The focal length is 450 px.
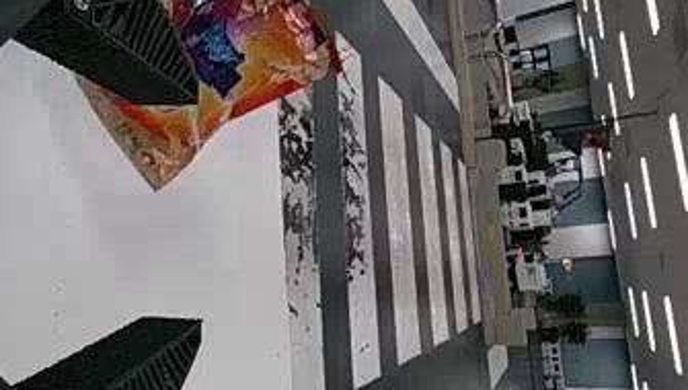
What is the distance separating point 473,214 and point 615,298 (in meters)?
8.317

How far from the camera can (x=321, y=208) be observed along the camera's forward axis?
2471mm

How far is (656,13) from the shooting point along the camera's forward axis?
5.760m

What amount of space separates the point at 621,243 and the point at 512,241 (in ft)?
13.056

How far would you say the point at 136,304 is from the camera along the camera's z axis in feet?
1.660

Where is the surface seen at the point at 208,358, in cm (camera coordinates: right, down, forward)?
(-17.9, 21.6, 58.7)

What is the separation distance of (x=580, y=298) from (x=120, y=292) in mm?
14242

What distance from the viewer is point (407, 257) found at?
3.639m

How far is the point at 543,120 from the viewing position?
13.771 meters

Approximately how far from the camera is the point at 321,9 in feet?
9.242

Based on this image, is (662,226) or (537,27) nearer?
(662,226)

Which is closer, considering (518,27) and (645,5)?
(645,5)

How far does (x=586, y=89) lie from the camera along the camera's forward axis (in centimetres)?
1325.5

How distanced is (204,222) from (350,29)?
2.855 m

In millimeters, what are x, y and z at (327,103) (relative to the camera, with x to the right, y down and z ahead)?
(-97, -550, 2718)

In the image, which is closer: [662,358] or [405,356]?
[405,356]

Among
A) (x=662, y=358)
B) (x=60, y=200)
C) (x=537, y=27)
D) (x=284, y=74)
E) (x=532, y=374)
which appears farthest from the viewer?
(x=537, y=27)

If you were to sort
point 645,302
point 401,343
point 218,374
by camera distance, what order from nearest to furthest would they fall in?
point 218,374
point 401,343
point 645,302

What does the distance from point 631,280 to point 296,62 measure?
12163 millimetres

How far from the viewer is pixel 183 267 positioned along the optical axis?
575mm

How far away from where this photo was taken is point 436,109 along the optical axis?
17.169 feet

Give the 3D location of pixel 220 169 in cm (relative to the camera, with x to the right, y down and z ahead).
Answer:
(-18.2, -3.8, 66.8)

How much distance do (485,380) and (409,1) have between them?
4843 mm
